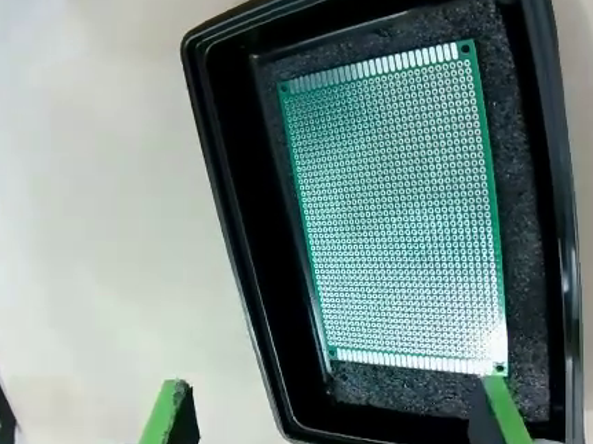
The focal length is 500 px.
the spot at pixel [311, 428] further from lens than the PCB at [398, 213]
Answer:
Yes.
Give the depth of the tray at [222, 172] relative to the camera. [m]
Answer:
0.199 m.
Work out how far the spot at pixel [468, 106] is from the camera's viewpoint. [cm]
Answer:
16.0 cm.
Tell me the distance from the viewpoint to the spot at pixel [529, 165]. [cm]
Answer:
15.3 cm.
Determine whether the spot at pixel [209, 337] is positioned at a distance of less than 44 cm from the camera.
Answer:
Yes.
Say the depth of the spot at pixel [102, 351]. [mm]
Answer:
366 mm.
